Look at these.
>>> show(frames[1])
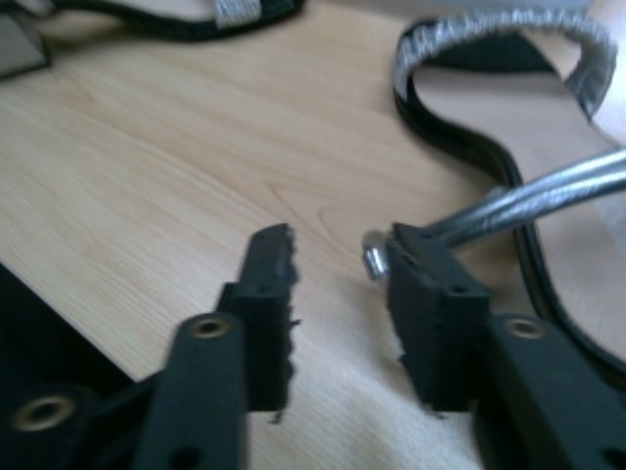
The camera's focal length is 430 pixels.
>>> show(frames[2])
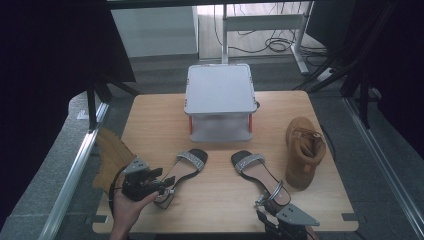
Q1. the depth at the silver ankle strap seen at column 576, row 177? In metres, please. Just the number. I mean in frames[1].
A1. 0.106

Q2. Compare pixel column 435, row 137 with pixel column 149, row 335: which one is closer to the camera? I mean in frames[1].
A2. pixel column 149, row 335

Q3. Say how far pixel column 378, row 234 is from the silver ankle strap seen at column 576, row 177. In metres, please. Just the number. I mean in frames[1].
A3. 0.084

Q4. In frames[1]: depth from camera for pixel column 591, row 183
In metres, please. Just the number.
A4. 0.103

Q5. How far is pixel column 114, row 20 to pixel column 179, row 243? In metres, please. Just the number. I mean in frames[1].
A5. 0.242

